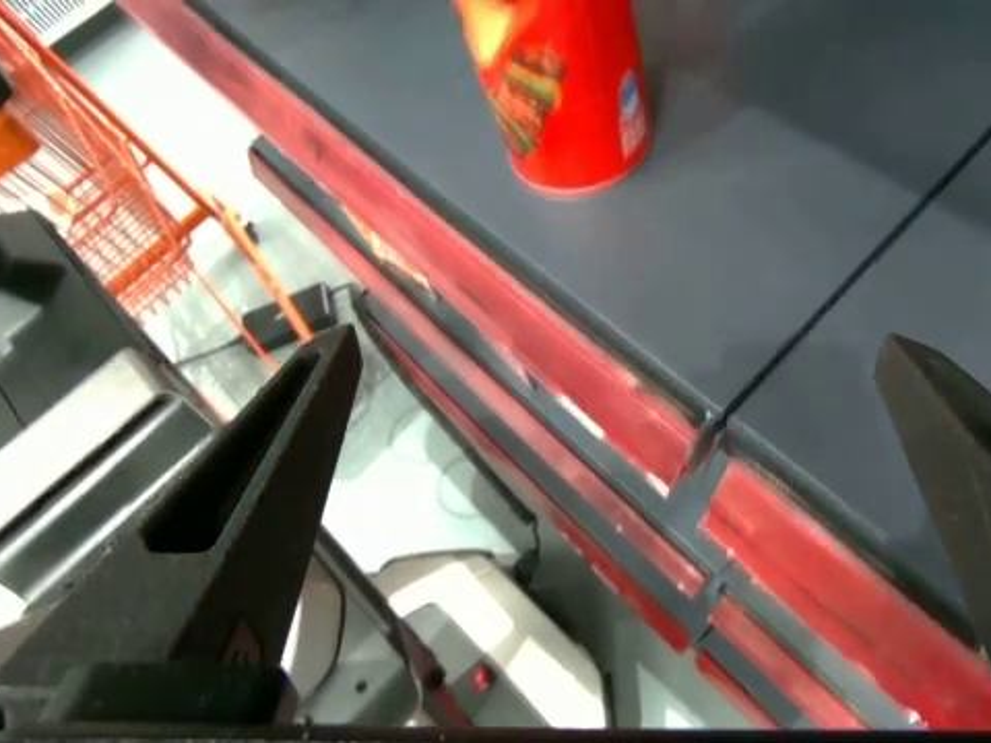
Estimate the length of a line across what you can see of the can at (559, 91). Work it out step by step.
Actual size ≈ 5.9 cm
Opposite edges: (490, 103), (643, 77)
Apparent size = √((643 − 490)² + (103 − 77)²) = 155 px
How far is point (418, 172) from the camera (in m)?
0.32
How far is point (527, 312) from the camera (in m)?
0.28
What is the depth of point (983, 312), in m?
0.24
